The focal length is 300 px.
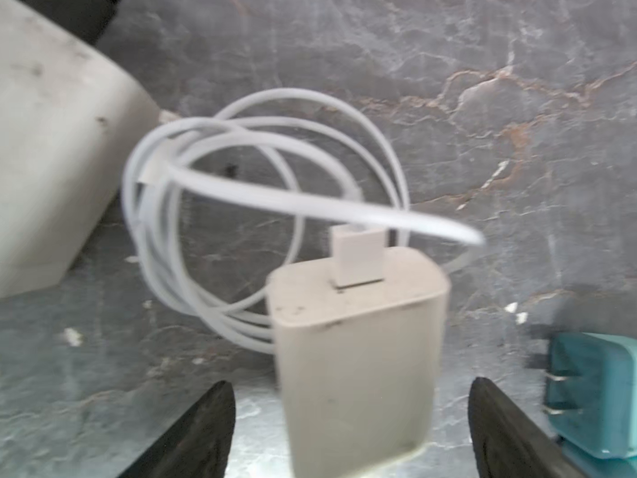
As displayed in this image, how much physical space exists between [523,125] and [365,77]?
7.8cm

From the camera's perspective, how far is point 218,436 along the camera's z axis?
0.305ft

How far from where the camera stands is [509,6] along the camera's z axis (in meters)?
0.125

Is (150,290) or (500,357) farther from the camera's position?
(500,357)

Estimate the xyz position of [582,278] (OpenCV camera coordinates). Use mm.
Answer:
(130, 18, 133)

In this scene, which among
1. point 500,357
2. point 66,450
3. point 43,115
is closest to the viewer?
point 43,115

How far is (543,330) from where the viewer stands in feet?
0.426

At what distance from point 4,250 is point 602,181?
8.74 inches

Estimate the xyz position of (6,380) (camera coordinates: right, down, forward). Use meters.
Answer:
(-0.089, 0.038, 0.100)

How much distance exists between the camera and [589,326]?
0.134 meters

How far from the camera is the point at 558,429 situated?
0.409 feet

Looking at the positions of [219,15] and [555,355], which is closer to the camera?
[219,15]

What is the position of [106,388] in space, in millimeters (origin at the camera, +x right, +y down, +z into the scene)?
(-65, 43, 104)

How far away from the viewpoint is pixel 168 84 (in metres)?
0.105

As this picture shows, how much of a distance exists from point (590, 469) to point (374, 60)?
0.183 metres

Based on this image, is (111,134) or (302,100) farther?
(302,100)

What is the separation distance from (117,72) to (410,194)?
98 mm

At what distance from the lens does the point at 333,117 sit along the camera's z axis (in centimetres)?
11.3

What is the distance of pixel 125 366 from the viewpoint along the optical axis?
10.4 cm

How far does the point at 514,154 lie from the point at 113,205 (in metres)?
0.158

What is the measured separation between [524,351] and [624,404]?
36mm

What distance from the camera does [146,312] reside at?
0.105 meters

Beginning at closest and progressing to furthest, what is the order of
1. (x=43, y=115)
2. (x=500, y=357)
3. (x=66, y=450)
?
(x=43, y=115)
(x=66, y=450)
(x=500, y=357)
